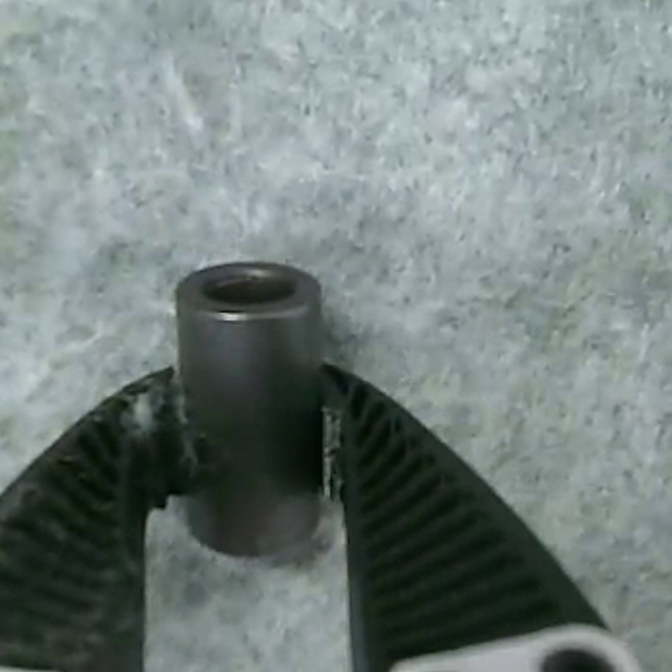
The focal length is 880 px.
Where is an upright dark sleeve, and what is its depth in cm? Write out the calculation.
Pixel: (249, 406)
Edges: (248, 262), (256, 555)
Apparent size = √((256 - 248)² + (555 - 262)²) = 293 px
Physical size ≈ 3.9 cm
Distance from the camera = focal length × physical size / apparent size = 880 × 3.9 / 293 = 11.7 cm
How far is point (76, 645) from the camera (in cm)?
8.0
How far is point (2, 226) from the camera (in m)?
0.12
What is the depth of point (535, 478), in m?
0.14
